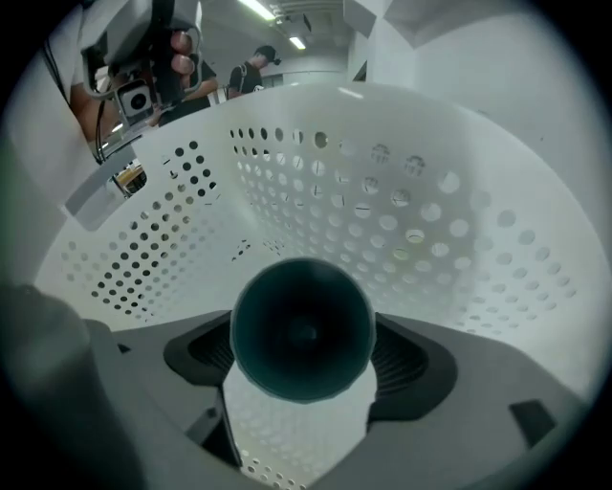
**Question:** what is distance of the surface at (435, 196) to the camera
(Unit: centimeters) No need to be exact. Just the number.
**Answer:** 5

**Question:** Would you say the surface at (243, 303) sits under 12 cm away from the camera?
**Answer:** Yes.

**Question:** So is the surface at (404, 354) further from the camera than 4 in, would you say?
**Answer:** No.

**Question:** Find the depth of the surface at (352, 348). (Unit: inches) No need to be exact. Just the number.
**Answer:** 3

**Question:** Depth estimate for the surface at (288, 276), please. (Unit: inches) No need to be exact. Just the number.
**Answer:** 3

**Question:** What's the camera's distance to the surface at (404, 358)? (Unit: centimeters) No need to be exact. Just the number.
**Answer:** 4

